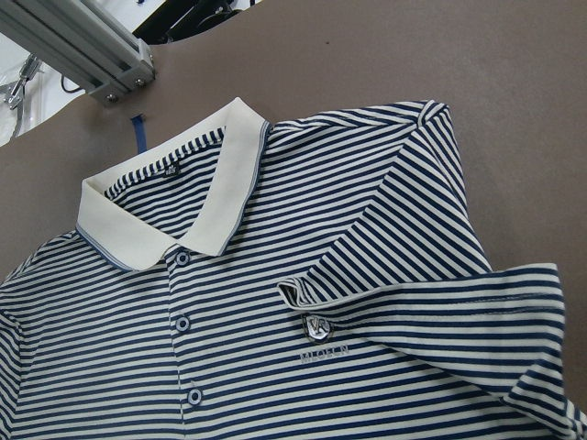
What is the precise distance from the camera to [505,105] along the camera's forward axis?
272 mm

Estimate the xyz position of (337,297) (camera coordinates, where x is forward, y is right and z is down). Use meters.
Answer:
(0.270, 0.027, 0.050)

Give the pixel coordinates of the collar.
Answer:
(156, 224)

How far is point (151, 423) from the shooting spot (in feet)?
0.96

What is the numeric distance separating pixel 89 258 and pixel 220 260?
0.433 ft

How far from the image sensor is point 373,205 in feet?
0.92

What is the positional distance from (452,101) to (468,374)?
0.17 metres

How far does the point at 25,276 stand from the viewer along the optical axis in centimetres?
38.6

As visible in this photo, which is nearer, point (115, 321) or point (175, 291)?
point (175, 291)

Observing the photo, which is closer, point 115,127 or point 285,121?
point 285,121

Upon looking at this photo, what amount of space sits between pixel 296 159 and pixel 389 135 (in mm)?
69

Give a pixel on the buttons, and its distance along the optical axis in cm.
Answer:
(183, 324), 30.4 cm

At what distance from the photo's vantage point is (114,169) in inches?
14.79

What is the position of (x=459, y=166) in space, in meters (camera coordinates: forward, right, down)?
(0.268, 0.104, -0.033)

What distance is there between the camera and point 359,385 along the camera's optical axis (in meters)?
0.25

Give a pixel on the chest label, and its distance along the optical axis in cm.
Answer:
(318,327), 27.2 cm

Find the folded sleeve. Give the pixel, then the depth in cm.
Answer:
(440,297), 23.9 cm

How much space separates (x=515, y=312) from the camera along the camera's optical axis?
0.702 ft

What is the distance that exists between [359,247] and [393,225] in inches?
1.02

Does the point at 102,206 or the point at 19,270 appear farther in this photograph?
the point at 19,270

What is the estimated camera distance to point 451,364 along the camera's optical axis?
0.23 meters
